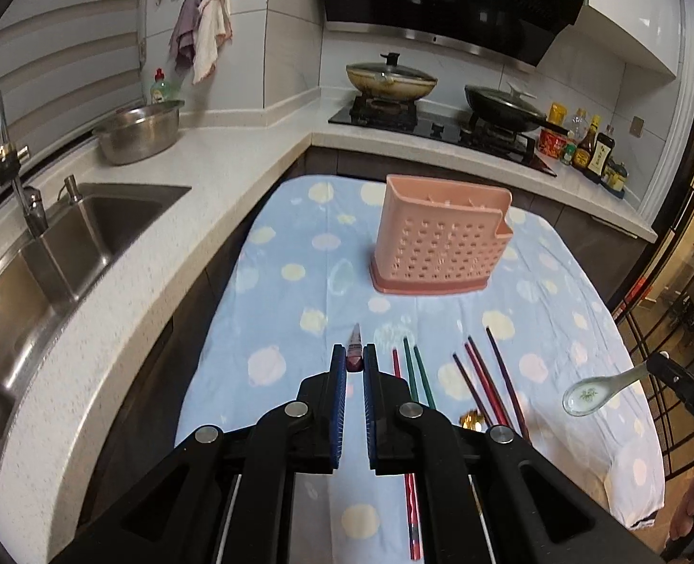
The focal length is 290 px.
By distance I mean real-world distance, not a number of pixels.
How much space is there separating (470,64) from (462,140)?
1.702 feet

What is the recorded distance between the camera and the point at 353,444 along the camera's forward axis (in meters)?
0.251

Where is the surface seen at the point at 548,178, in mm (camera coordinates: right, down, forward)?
(624, -320, 709)

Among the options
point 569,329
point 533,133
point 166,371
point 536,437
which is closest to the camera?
point 536,437

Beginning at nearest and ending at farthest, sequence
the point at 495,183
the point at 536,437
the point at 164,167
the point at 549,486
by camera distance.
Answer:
the point at 549,486 → the point at 536,437 → the point at 164,167 → the point at 495,183

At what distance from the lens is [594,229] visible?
28.40 inches

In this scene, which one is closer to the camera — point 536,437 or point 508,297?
point 536,437

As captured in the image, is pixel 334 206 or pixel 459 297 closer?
pixel 459 297

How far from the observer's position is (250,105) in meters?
0.684

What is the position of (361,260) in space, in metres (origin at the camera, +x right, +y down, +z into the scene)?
(0.022, -0.032, 0.437)

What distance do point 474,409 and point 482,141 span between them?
885 millimetres

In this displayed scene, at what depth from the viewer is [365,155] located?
0.740 m

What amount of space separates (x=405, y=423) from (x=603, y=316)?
0.582m

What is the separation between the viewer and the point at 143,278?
11.45 inches

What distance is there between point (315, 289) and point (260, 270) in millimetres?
85

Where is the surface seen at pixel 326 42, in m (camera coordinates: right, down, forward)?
(-0.095, -1.029, 0.949)

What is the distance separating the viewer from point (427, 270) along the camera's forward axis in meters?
0.373

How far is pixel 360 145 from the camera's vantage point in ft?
2.351

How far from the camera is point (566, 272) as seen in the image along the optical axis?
0.483 metres

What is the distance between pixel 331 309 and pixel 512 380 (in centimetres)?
24.7

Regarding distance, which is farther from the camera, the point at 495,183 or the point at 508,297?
the point at 495,183

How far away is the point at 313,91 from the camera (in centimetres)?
101.1

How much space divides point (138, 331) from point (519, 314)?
501 millimetres
